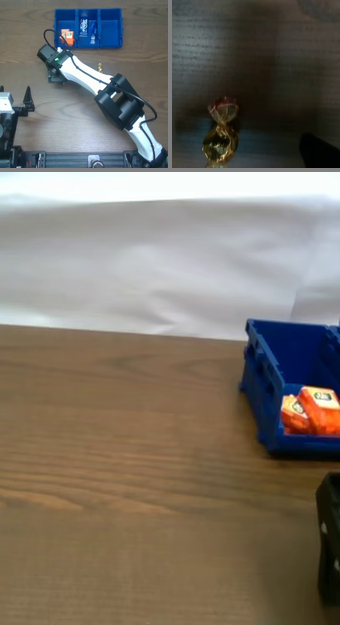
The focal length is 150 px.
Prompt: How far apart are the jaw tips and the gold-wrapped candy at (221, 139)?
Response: 0.01 m

